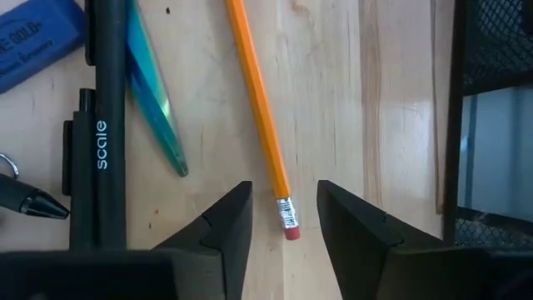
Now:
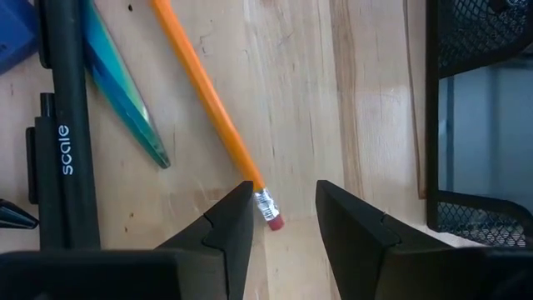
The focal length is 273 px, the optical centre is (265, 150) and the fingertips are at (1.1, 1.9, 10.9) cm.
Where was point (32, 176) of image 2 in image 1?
[67, 168]
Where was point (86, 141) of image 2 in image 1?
[121, 137]
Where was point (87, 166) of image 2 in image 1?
[120, 161]
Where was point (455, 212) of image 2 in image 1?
[473, 230]
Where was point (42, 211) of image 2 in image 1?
[74, 203]
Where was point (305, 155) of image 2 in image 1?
[327, 165]
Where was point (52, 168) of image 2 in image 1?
[87, 162]
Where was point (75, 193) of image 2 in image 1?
[107, 187]
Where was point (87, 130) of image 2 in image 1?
[123, 127]
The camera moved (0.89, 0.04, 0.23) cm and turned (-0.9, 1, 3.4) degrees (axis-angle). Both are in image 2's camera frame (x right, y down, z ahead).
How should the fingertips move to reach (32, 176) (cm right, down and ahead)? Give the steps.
Same point in image 1: (67, 168)
Lens distortion: small
Without the rotation = (67, 168) rotated by (0.9, -1, -3.4) degrees = (61, 176)
Shift in x = 61 - 32 = 29 px
Pixels from centre = 61 - 265 = -204 px
Depth = (focal length * move right - pixels from centre * move ahead) / shift = (273 * 0.89 - (-204) * 0.23) / 29 = (242.97 - (-46.92)) / 29 = 289.89 / 29 = 10.0 cm
Right of the camera = (x - centre x) * depth / focal length = (32 - 265) * 10.0 / 273 = -8.5 cm
Down from the camera = (y - centre y) * depth / focal length = (176 - 150) * 10.0 / 273 = 1.0 cm
From the fingertips = (right, down, depth) - fingertips = (-8.5, 1.0, 10.0) - (1.1, 1.9, 10.9) = (-9.6, -0.9, -0.9) cm
Between the fingers? no
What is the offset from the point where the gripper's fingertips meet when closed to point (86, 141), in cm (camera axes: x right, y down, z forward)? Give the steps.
Same point in image 1: (121, 137)
Lens distortion: small
Without the rotation = (121, 137) rotated by (0.9, -1, -3.4) degrees = (114, 141)
Shift in x = 114 - 86 = 28 px
Pixels from centre = 114 - 265 = -151 px
Depth = (focal length * move right - pixels from centre * move ahead) / shift = (273 * 0.89 - (-151) * 0.23) / 28 = (242.97 - (-34.73)) / 28 = 277.7 / 28 = 9.9 cm
Right of the camera = (x - centre x) * depth / focal length = (86 - 265) * 9.9 / 273 = -6.5 cm
Down from the camera = (y - centre y) * depth / focal length = (141 - 150) * 9.9 / 273 = -0.3 cm
From the fingertips = (right, down, depth) - fingertips = (-6.5, -0.3, 9.9) - (1.1, 1.9, 10.9) = (-7.6, -2.2, -1.0) cm
Between the fingers? no
